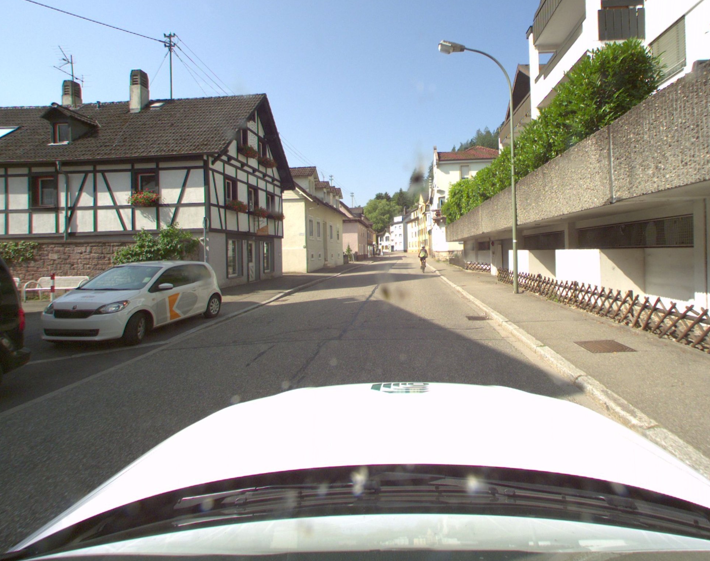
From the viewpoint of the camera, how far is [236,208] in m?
15.5

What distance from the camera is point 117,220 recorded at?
15.0 m

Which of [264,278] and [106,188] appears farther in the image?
[264,278]

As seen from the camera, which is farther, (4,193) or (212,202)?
(4,193)

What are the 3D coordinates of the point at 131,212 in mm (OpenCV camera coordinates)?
(-8677, -2700, 14884)

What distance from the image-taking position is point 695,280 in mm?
5493

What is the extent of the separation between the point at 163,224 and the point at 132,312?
8825mm

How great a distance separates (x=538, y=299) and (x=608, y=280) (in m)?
1.97

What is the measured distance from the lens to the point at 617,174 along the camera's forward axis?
16.9ft

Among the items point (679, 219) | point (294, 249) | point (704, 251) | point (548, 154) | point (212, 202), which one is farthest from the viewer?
point (294, 249)

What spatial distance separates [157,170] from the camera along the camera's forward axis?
1449 cm

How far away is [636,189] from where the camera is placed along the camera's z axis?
472cm

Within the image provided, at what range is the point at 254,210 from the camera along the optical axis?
17.6 meters

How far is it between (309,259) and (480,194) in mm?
14037

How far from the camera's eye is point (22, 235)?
15.6m

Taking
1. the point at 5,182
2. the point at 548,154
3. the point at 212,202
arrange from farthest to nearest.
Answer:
the point at 5,182 → the point at 212,202 → the point at 548,154

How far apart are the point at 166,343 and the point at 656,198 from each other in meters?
9.08

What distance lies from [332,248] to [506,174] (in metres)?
23.6

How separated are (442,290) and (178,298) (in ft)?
27.5

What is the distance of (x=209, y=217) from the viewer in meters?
14.3

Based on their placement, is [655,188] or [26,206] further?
[26,206]

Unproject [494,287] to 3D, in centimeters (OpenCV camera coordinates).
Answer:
(495, 25, 1211)

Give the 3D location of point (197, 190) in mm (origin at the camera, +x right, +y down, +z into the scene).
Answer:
(-6029, -3490, 14347)
